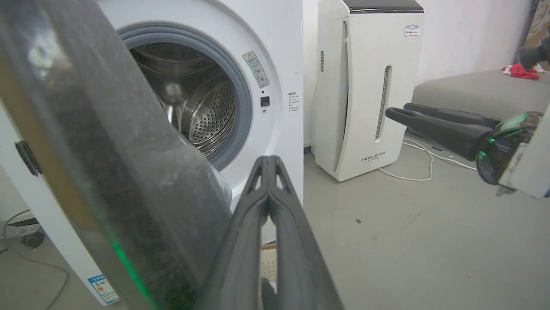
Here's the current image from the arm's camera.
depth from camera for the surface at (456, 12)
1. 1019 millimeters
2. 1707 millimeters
1
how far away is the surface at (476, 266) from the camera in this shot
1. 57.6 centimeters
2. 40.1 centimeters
1
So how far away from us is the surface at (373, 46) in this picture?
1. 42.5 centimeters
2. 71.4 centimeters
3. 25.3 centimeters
2
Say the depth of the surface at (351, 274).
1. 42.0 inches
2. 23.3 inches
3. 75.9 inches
2
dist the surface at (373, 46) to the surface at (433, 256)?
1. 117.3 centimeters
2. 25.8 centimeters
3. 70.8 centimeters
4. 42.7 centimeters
3
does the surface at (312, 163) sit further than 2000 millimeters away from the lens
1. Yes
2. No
2
